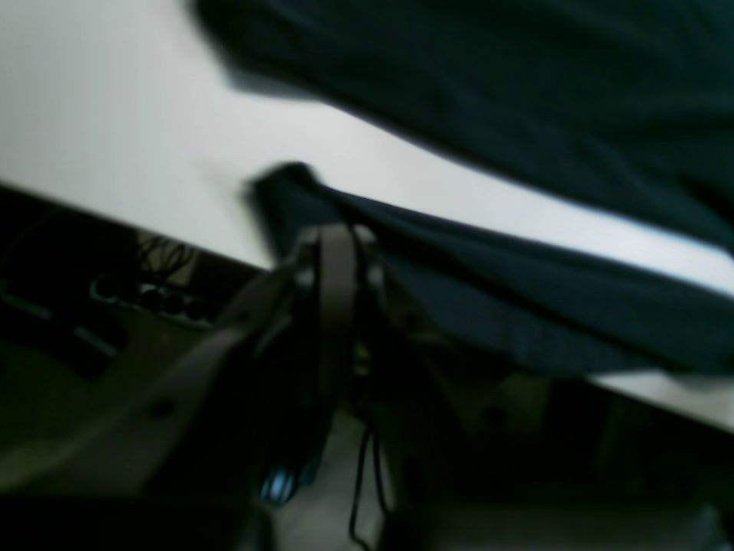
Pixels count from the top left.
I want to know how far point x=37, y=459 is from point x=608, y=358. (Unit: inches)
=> 38.4
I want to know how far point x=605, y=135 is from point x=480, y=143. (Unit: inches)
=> 2.9
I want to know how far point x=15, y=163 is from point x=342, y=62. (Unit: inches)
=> 5.0
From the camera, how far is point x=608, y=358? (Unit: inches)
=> 9.6
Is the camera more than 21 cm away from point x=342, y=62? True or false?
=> False
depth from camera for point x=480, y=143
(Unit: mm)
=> 196
